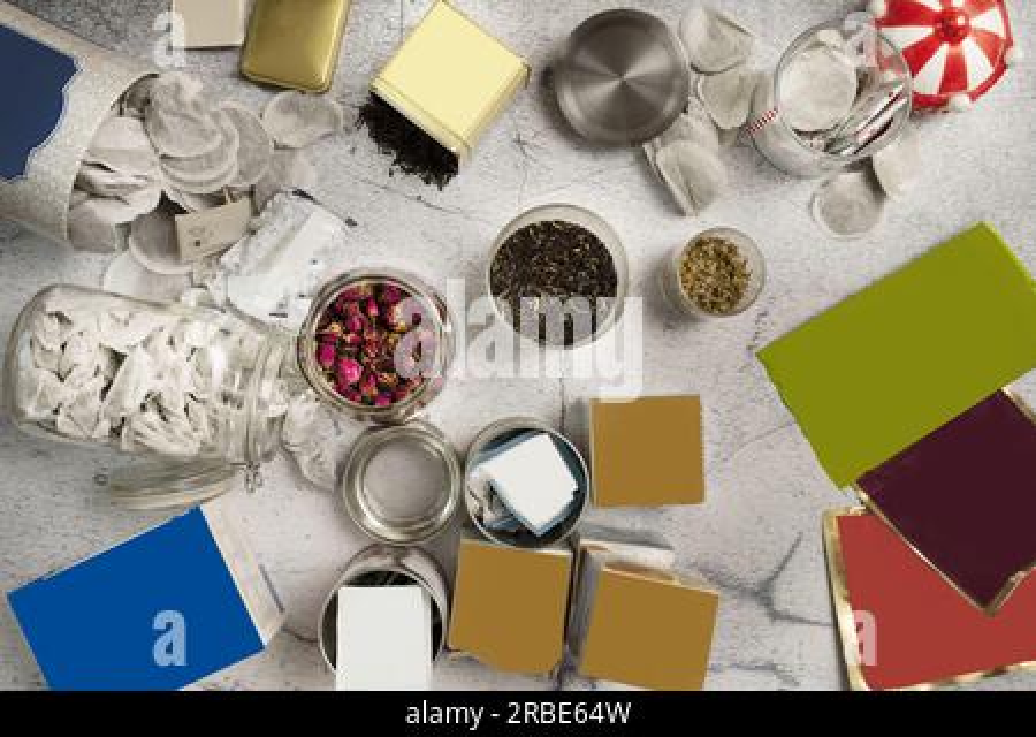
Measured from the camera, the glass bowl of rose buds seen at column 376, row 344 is 74 cm away.
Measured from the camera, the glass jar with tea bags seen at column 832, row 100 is 77 cm away.
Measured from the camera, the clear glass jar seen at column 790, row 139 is 76 cm away.
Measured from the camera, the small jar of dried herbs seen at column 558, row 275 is 75 cm away.
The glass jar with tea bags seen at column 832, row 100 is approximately 9 cm in width.
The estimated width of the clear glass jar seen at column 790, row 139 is 9 cm.
